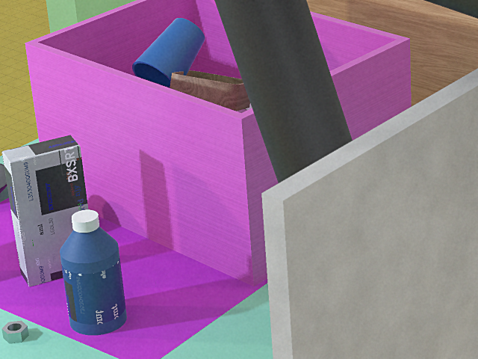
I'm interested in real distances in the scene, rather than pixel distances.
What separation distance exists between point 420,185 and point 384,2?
3.299 feet

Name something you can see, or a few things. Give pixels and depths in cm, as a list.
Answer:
- box [44, 203]: 176.4 cm
- cup [170, 52]: 189.3 cm

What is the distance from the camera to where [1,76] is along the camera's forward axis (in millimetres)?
4225

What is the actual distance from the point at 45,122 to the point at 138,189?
7.34 inches

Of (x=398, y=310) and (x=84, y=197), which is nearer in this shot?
(x=398, y=310)

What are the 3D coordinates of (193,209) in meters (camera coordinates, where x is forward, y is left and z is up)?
(1.797, 0.056, -0.036)

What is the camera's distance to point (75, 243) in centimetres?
165.8

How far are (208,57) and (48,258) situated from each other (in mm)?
470

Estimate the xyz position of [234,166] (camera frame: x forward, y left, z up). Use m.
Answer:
(1.707, 0.005, 0.015)

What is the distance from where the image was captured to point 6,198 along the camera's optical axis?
202.0 centimetres

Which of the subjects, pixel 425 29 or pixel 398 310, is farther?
pixel 425 29

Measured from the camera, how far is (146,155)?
5.993 ft

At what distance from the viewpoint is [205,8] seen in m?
2.096

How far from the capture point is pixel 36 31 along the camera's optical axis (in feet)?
14.888

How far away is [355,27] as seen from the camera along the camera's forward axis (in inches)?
74.72

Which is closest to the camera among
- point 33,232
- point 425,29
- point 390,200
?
point 390,200

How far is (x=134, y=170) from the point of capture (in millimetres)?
1856

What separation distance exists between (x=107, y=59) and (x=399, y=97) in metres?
0.418
